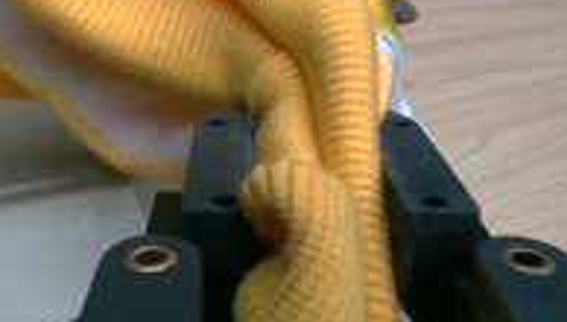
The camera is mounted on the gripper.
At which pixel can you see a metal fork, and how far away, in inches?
The camera can't see the metal fork from here.
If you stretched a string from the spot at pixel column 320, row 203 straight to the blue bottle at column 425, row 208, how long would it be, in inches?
I'd need a view that shows the blue bottle, and this one doesn't.
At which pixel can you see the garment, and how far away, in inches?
column 176, row 4, 4.5 inches
